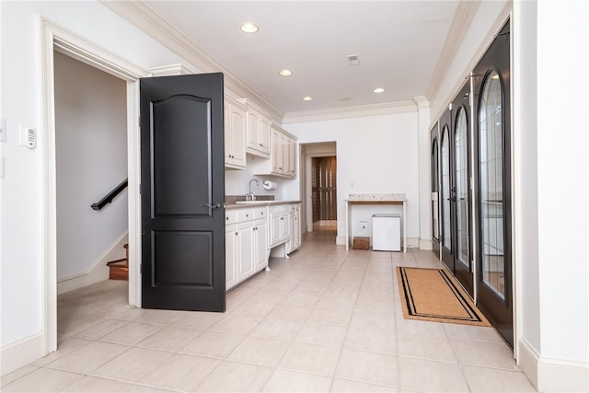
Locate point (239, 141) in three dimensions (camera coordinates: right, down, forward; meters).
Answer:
(-0.71, -0.71, 3.85)

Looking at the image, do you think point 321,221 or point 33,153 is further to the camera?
point 321,221

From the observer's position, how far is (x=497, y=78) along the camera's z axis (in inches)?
81.4

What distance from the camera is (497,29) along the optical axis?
6.59 feet

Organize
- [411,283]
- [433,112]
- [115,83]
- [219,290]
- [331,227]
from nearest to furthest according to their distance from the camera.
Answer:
[219,290]
[411,283]
[115,83]
[433,112]
[331,227]

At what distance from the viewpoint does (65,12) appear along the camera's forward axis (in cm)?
208

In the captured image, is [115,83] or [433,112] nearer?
[115,83]

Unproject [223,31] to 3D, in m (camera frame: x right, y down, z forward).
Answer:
(-0.75, -1.74, 3.14)

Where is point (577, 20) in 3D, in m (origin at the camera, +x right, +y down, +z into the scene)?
(1.35, -0.84, 1.42)

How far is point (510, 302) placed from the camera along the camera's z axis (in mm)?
1862

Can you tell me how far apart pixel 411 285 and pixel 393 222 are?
6.89ft

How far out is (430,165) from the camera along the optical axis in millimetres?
5246

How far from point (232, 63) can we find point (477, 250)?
11.5ft

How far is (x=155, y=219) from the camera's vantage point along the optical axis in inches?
105

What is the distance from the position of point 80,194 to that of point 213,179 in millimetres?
2030

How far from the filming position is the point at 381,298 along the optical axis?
112 inches

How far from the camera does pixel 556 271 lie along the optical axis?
144 centimetres

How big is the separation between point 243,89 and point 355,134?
8.11ft

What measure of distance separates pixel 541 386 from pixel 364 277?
7.11 ft

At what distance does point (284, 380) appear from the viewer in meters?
1.58

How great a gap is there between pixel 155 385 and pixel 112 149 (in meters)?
3.25

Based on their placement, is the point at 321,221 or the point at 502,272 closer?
the point at 502,272

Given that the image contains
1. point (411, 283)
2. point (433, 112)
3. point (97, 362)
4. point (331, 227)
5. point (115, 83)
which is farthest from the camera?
point (331, 227)
